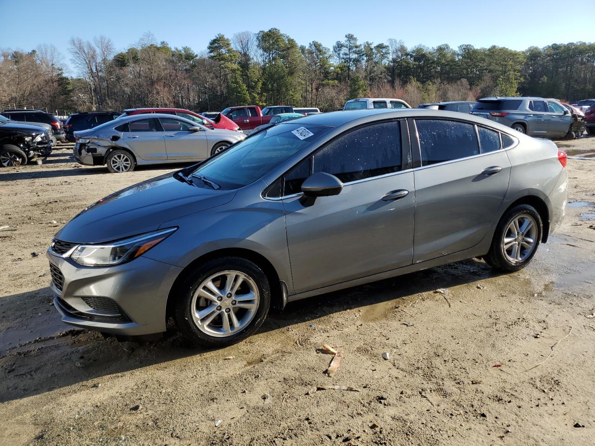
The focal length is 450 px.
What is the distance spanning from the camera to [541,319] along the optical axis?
3.73 metres

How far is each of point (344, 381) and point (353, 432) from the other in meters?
0.49

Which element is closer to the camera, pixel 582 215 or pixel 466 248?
pixel 466 248

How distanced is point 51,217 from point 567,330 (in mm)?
7593

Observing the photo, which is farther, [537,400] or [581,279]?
[581,279]

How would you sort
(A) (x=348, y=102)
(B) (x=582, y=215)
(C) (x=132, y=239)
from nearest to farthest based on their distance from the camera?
(C) (x=132, y=239)
(B) (x=582, y=215)
(A) (x=348, y=102)

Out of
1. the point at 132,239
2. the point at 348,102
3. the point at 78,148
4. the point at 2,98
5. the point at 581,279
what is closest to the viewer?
the point at 132,239

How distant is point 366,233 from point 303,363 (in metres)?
1.15

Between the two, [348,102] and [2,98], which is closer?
[348,102]

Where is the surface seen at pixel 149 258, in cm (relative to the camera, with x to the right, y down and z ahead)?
(-99, 24, 301)

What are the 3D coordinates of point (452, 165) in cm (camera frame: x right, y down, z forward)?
(142, -53, 409)

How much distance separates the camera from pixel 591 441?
2.35m

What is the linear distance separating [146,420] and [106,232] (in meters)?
1.29

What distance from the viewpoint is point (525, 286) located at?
14.5 feet

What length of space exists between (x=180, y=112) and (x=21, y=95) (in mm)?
60911

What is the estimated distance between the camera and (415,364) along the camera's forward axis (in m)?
3.11

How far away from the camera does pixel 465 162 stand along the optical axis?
13.6 ft

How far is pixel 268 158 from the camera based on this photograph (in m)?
3.82

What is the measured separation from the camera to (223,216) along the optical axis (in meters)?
3.22

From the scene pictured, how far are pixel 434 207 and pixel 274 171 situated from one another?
4.87ft

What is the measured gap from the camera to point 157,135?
504 inches

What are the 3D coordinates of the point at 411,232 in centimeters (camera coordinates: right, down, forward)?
(99, 9, 387)

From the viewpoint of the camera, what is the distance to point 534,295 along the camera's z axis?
4211 mm
